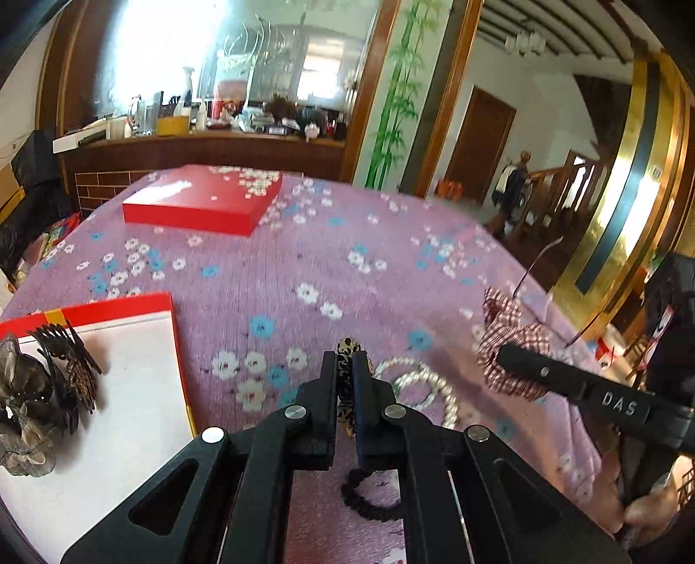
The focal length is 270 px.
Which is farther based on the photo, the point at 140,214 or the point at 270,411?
the point at 140,214

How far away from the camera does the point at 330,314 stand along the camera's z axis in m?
0.27

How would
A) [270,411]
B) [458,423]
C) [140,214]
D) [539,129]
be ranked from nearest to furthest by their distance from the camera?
[270,411]
[458,423]
[140,214]
[539,129]

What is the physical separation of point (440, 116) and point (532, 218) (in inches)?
108.34

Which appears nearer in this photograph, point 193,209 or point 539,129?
point 193,209

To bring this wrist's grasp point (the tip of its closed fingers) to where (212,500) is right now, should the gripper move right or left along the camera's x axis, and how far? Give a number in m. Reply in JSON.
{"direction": "left", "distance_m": 0.033}

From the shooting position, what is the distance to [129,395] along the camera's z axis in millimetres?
139

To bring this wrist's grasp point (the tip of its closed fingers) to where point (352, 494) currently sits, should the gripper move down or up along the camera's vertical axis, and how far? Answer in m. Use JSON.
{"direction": "down", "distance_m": 0.099}

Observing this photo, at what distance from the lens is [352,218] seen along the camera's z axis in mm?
481

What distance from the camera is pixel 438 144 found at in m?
0.72

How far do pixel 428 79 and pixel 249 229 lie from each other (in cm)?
84.1

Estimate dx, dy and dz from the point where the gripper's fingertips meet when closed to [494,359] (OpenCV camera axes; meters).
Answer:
(0.104, 0.013, 0.030)

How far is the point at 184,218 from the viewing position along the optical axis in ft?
1.08

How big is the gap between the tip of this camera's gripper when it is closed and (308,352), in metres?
0.10

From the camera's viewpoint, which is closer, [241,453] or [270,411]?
[241,453]

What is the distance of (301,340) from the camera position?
23.6 centimetres

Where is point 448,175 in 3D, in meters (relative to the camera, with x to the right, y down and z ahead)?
(1.743, -1.926, 3.967)

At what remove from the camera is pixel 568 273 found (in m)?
1.50

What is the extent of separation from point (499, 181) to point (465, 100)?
7.185ft

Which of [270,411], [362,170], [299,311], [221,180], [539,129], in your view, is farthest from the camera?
[539,129]

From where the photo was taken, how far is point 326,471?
14.8cm

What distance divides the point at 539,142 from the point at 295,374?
563.2 centimetres

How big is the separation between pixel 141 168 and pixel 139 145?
82 millimetres

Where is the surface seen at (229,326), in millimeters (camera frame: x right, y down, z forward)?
(-106, 34, 227)

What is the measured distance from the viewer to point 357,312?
283mm

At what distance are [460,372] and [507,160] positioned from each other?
16.865 ft

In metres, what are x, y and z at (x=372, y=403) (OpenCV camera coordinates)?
(0.009, 0.038, 0.083)
